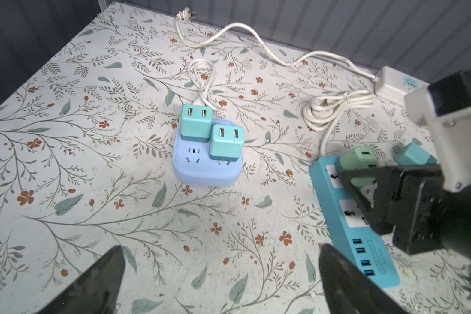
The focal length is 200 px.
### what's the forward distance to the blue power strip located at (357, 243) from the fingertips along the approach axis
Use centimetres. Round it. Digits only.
11

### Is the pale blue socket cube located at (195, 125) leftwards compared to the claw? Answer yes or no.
yes

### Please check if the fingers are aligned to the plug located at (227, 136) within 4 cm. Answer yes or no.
yes

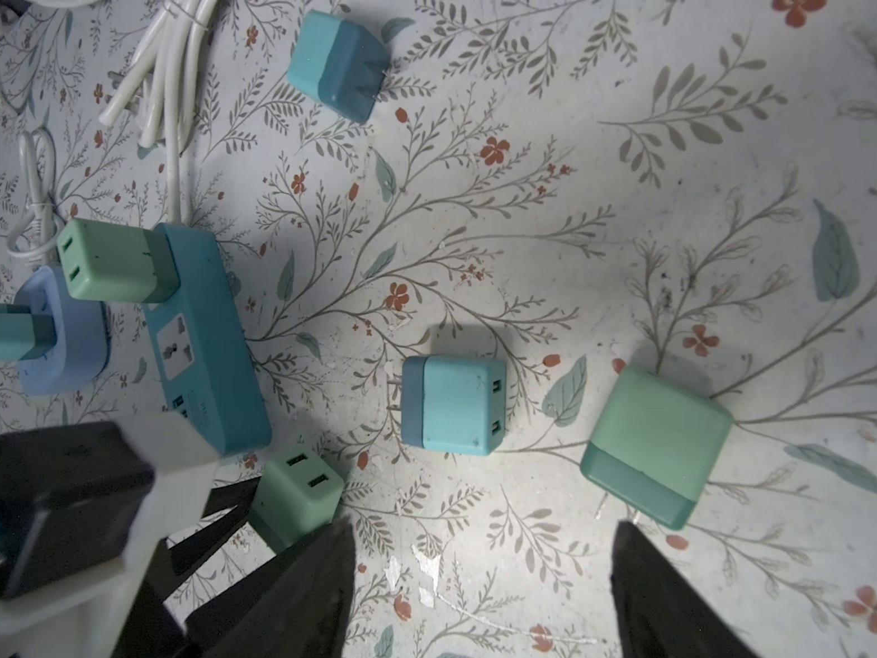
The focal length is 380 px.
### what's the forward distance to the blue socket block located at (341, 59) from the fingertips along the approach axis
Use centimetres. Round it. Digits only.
18

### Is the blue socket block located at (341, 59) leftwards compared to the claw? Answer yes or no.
yes

